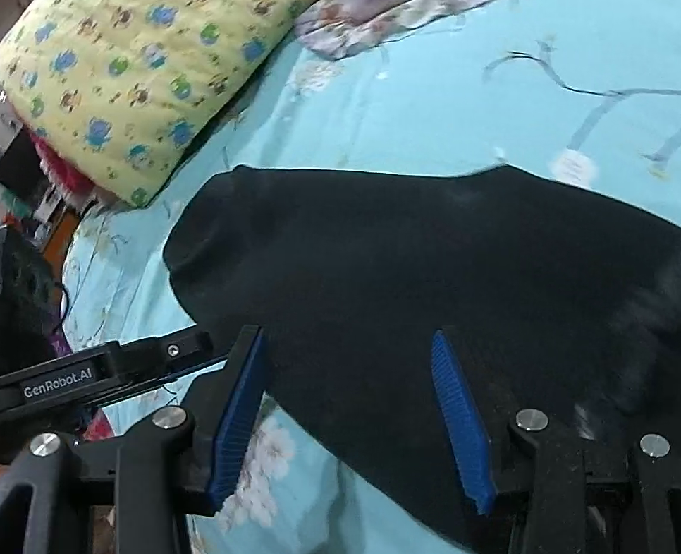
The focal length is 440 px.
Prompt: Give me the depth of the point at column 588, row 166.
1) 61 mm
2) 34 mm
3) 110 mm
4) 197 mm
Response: 4

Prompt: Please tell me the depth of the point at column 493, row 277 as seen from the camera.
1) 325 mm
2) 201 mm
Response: 2

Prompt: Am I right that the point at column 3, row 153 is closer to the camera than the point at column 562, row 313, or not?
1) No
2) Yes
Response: 1

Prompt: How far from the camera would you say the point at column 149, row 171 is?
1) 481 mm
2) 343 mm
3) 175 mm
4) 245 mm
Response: 1

